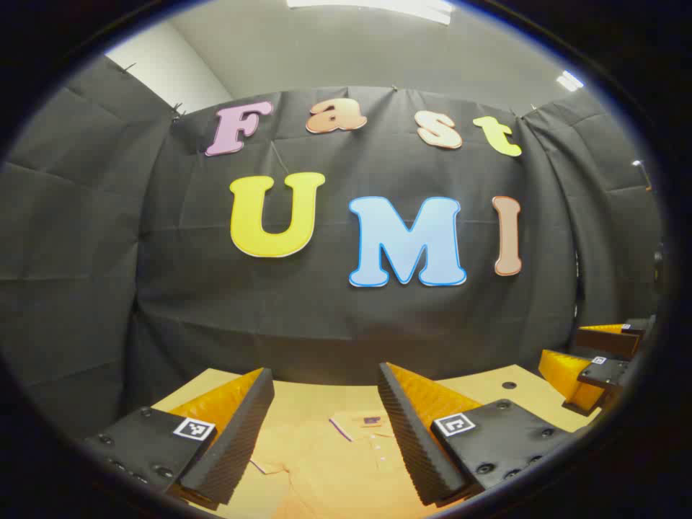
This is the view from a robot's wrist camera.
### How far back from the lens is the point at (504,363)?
The depth of the point at (504,363) is 658 millimeters.

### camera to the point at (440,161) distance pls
The camera is separated from the point at (440,161) by 730 millimeters.

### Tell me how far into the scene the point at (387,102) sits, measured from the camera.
The z-distance from the camera to the point at (387,102) is 769 millimeters.

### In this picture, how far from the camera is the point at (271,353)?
In this image, the depth of the point at (271,353) is roughly 675 millimeters.

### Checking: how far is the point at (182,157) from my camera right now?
Looking through the camera, the point at (182,157) is about 738 millimeters away.

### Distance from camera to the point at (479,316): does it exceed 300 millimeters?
Yes

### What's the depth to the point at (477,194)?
The depth of the point at (477,194) is 712 millimeters.

